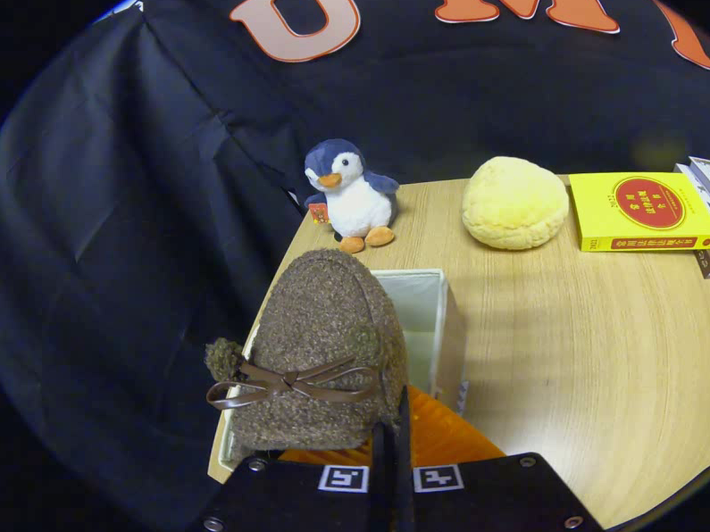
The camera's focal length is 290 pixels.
The plush penguin at (352,195) sits deeper in the scene than the yellow round cushion at (514,203), by 140 mm.
In this image, the depth of the point at (410,178) is roughly 724 mm.
Depth-wise, the yellow book at (642,211) exceeds the point at (345,337) by 152 mm.
The depth of the point at (520,440) is 247 mm.
Seen from the camera, the point at (584,88) lies at a depth of 315 mm.
The distance between the lens and the point at (559,232) is 398 mm.
By my estimate, the point at (487,87) is 426 mm from the camera.
The point at (534,126) appears at a camera distance of 449 mm.
